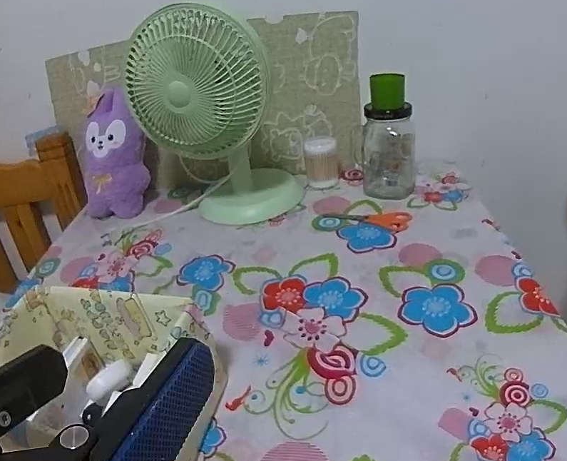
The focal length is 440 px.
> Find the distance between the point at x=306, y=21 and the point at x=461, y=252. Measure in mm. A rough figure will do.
approximately 456 millimetres
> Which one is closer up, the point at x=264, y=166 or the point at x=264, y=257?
the point at x=264, y=257
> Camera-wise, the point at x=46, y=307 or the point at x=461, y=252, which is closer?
the point at x=46, y=307
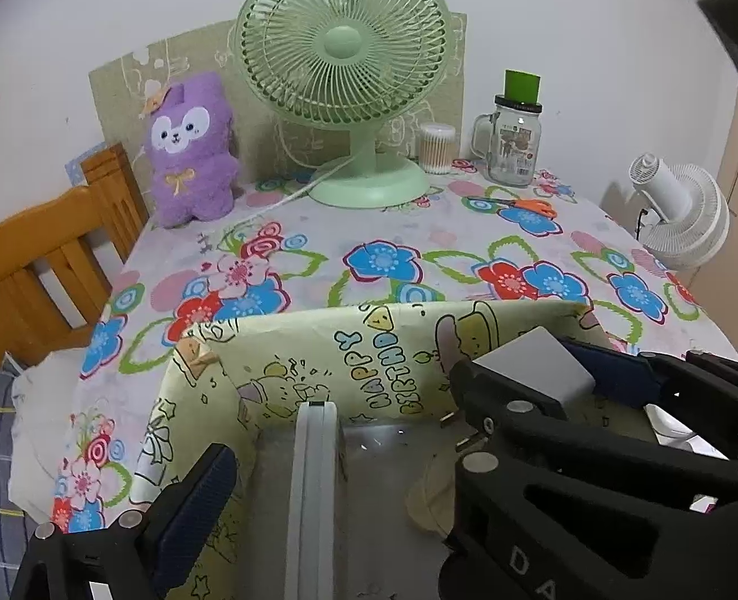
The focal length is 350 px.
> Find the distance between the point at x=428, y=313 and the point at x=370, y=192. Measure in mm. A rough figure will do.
approximately 321 millimetres
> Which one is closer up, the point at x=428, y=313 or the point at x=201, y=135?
the point at x=428, y=313
